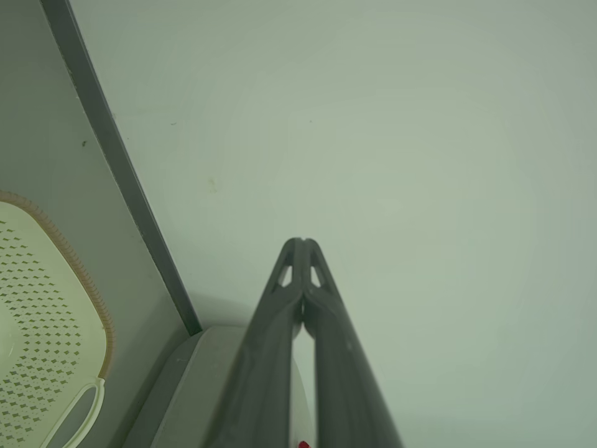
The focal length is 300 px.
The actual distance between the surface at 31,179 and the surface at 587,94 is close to 86.9cm.
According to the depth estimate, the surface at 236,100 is 52.3cm from the camera.
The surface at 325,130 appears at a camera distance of 53.6cm.
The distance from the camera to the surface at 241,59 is 49.2cm.
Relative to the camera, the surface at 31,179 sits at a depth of 46.7cm.
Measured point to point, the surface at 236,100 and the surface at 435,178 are 37.8cm apart.
